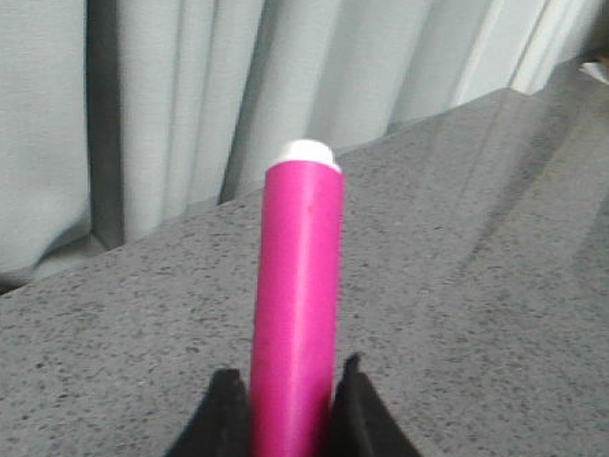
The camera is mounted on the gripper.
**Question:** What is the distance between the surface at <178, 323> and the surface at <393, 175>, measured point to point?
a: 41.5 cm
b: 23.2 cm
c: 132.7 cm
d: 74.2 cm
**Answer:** b

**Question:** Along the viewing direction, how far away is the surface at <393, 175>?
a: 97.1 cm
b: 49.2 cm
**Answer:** b

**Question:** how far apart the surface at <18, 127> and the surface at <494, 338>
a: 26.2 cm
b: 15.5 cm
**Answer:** a

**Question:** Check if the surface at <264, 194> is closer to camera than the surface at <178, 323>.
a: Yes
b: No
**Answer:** a

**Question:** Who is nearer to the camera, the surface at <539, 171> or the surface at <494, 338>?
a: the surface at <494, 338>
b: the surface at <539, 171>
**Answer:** a

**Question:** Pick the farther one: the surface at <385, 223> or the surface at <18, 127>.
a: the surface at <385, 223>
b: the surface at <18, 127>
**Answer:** a

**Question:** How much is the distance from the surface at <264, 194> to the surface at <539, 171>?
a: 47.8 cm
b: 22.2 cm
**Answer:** a

